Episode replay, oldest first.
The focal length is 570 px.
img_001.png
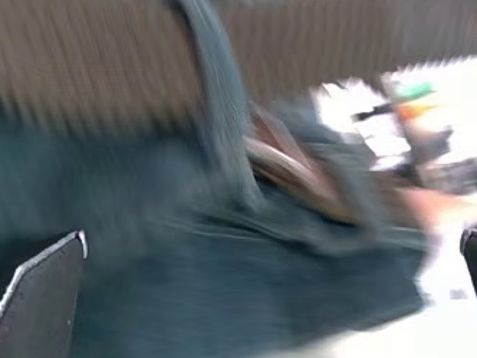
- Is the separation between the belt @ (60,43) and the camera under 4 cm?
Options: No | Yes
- No
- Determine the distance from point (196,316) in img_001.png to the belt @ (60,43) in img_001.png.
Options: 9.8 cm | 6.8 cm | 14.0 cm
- 6.8 cm
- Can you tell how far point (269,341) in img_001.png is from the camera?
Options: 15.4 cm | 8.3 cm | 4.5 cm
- 15.4 cm
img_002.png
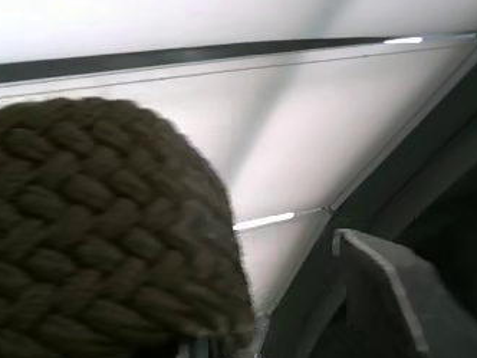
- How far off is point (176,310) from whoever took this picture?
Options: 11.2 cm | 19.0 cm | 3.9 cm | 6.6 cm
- 6.6 cm
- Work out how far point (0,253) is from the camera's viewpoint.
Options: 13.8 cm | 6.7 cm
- 6.7 cm
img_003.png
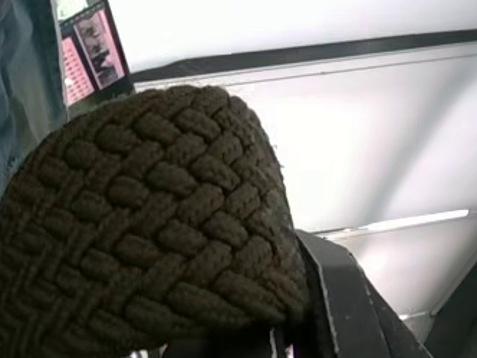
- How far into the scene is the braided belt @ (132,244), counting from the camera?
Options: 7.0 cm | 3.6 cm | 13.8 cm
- 7.0 cm
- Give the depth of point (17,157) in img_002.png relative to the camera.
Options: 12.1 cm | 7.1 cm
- 7.1 cm
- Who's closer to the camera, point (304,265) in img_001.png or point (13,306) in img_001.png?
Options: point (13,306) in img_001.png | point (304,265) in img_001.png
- point (13,306) in img_001.png
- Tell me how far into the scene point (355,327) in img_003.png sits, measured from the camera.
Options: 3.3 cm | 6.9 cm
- 6.9 cm
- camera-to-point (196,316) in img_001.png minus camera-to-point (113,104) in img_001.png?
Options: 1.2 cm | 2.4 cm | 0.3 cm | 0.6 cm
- 2.4 cm
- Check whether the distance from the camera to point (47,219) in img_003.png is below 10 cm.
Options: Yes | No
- Yes
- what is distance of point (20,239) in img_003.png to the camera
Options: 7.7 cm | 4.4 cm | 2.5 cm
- 7.7 cm
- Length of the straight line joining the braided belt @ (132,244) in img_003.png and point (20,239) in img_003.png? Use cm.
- 1.8 cm
